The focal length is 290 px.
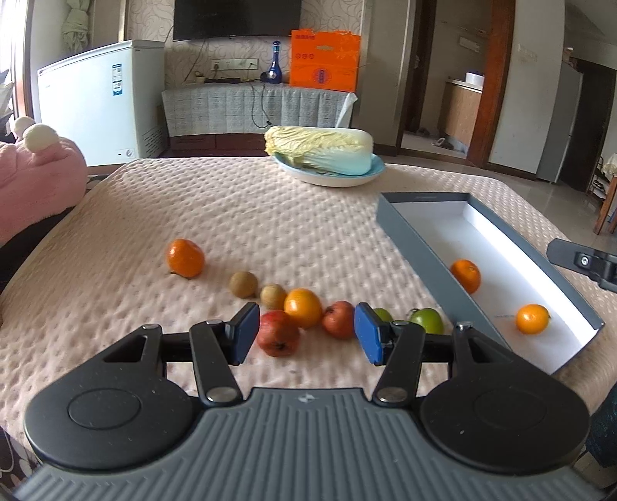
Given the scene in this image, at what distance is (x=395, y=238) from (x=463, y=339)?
0.27 meters

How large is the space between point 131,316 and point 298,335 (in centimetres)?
15.4

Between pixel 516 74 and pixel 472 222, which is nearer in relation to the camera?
pixel 472 222

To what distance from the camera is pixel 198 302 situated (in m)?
0.25

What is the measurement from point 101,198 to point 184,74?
1.91m

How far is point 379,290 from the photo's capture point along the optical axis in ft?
0.93

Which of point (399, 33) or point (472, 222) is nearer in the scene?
point (472, 222)

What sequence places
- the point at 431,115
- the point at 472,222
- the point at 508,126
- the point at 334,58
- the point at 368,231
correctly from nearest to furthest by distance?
the point at 368,231 → the point at 472,222 → the point at 334,58 → the point at 508,126 → the point at 431,115

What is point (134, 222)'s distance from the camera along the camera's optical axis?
1.120ft

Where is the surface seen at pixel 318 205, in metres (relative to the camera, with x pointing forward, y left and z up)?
(0.419, -0.015, 0.052)

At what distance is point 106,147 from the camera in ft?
4.70

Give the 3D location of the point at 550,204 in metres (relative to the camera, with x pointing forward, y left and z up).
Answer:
(2.013, -2.323, 0.357)

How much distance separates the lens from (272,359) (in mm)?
209

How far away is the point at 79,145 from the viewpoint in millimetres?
1371

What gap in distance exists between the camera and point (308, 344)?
0.22 meters

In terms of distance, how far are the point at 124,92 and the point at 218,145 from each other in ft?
2.38

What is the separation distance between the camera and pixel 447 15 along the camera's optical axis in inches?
93.24
